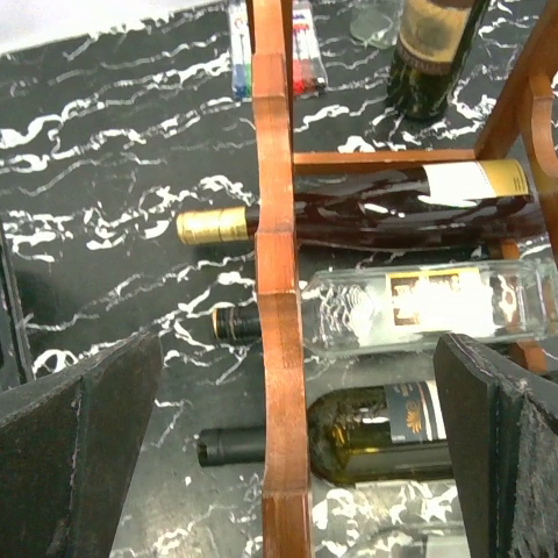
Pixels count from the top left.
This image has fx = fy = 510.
The lateral offset of the gold-capped dark bottle @ [378, 214] from the gripper fingertips is 56 mm to the right.
The remaining forward travel before the fingers are even with the gold-capped dark bottle @ [378, 214] is 240 mm.
Along the gripper's pointing direction, the blue label @ [406, 413] lies ahead of the fingertips by 76 mm.
The lateral offset of the blue label @ [406, 413] from the gripper fingertips is 66 mm to the right.
